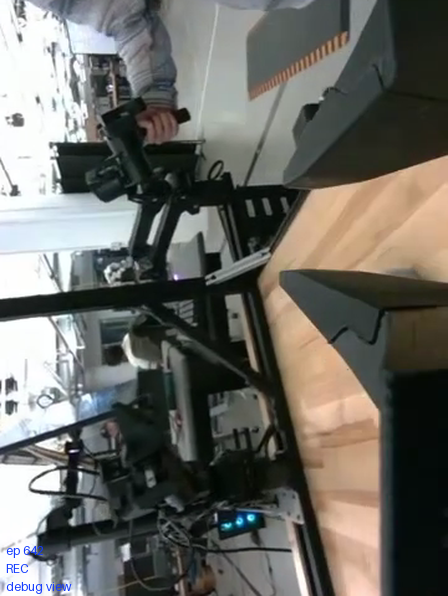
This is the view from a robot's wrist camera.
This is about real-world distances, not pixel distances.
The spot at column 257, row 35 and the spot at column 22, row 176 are 263 cm apart.
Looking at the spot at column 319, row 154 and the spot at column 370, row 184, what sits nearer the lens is the spot at column 319, row 154.
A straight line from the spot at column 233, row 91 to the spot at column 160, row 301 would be 250 cm long.
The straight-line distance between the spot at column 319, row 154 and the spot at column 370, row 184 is 33 cm.
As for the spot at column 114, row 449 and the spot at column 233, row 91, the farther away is the spot at column 233, row 91.
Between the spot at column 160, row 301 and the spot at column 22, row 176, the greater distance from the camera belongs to the spot at column 22, row 176.
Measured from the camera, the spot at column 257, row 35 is 227 cm away.
